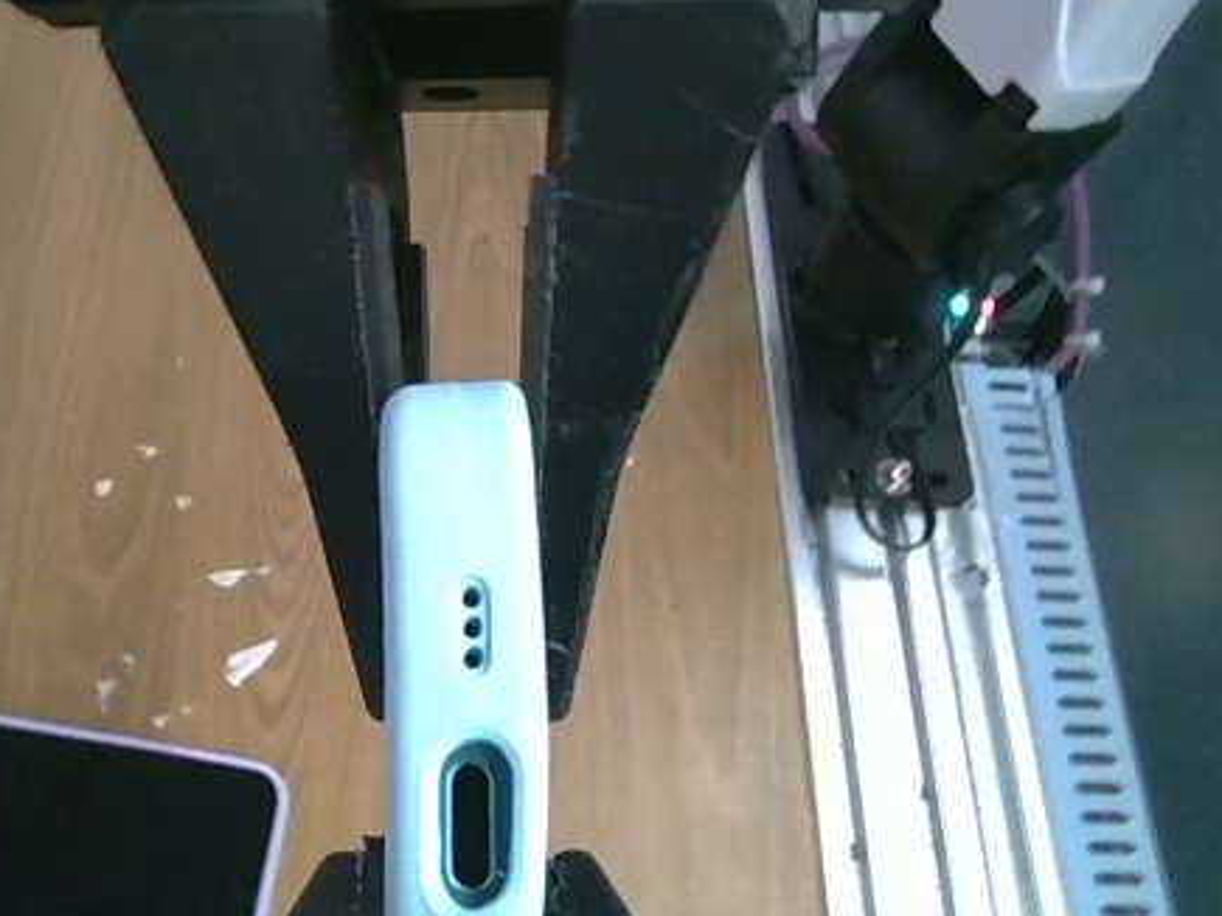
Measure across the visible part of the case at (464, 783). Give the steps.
True span ≈ 1.2 cm
Edge pixels: (392, 784), (547, 783)
Span in pixels = √((547 - 392)² + (784 - 783)²) = 155 px
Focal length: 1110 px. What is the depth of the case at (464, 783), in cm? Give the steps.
Distance from the camera = focal length × true span / span in pixels = 1110 × 1.2 / 155 = 8.6 cm
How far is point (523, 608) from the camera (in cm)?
8.6
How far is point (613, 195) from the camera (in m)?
0.094
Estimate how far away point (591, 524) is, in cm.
10.9
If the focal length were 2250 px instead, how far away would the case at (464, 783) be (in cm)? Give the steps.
Distance from the camera = focal length × true span / span in pixels = 2250 × 1.2 / 155 = 17.4 cm
